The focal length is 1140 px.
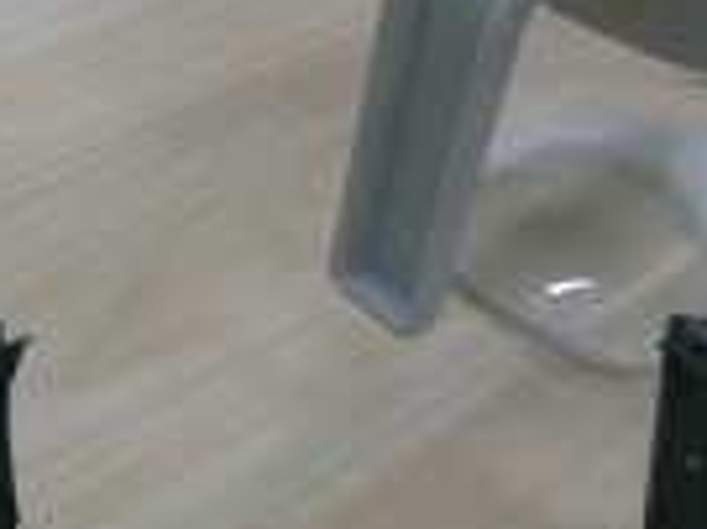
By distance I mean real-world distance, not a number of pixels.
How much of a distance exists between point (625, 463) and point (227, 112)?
0.132 meters

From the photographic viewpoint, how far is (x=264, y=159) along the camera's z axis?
270 millimetres

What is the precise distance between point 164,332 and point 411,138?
0.230 ft

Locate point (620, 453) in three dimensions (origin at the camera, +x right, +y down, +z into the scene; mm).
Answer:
(48, 34, 210)

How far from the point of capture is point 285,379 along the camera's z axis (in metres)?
0.214

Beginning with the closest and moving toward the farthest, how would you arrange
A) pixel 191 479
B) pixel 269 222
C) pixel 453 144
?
pixel 453 144 < pixel 191 479 < pixel 269 222

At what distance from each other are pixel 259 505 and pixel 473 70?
0.080 m

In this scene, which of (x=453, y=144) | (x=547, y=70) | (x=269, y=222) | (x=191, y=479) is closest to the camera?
(x=453, y=144)

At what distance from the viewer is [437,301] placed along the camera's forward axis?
190 mm

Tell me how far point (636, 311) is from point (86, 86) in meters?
0.145

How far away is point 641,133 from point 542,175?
32 mm

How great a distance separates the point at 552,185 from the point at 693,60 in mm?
94

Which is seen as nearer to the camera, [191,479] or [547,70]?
[191,479]

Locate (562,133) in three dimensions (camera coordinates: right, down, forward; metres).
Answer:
(0.051, -0.032, 0.288)

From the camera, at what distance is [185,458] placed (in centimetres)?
19.7

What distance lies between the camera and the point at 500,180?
0.270m

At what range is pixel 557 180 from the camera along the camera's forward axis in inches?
10.68

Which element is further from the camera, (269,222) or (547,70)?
(547,70)

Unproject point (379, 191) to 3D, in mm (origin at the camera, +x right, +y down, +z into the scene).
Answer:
(4, -12, 188)

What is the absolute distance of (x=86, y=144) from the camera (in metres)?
0.267

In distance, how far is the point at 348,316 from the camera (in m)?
0.230

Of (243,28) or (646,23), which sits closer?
(646,23)

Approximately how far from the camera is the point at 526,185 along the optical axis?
269 mm
